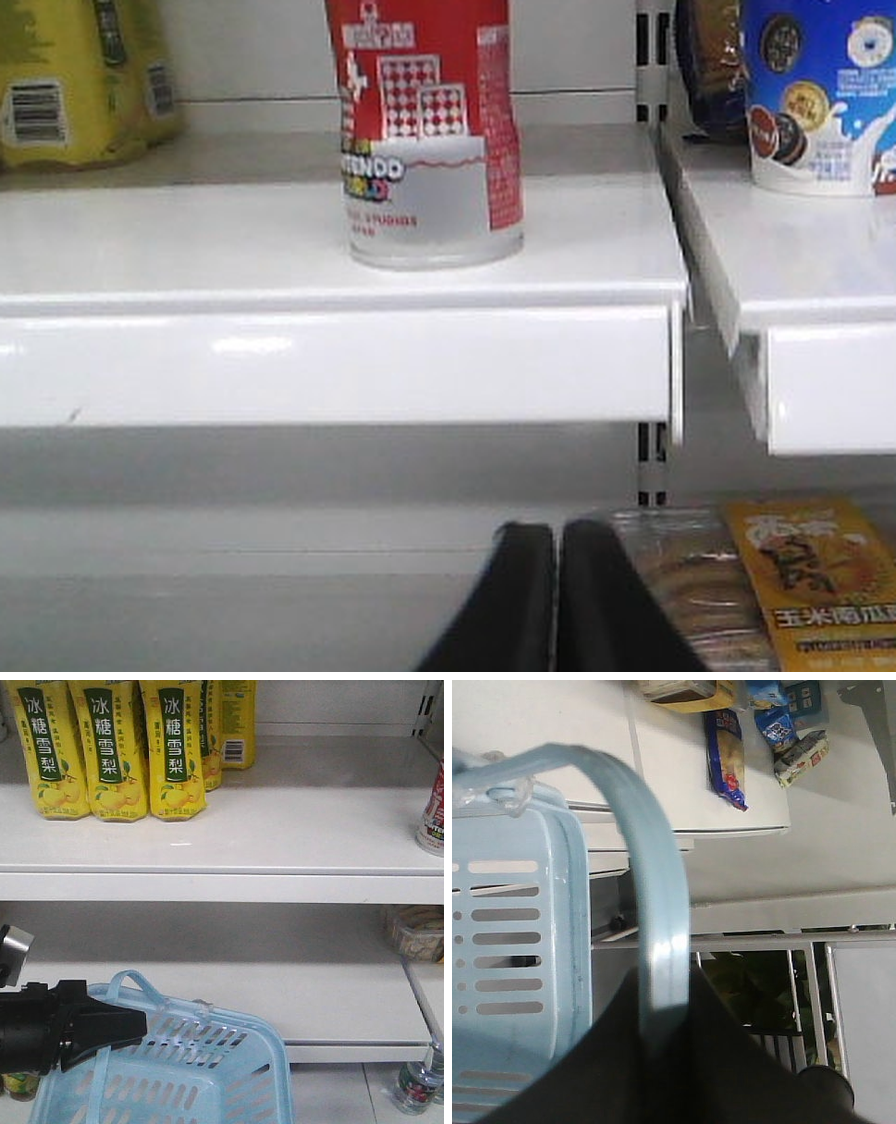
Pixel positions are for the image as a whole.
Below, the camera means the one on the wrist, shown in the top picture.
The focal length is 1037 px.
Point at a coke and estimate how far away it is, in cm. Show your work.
Location: (423, 78)
Endpoints: (337, 72), (509, 62)
Span in pixels = √((509 - 337)² + (72 - 62)²) = 172 px
Physical span ≈ 4.7 cm
Distance = focal length × physical span / span in pixels = 1037 × 4.7 / 172 = 28.3 cm
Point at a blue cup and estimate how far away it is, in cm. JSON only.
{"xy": [850, 28], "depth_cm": 33.8}
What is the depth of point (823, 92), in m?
0.350
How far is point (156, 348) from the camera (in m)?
0.272
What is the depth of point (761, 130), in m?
0.375
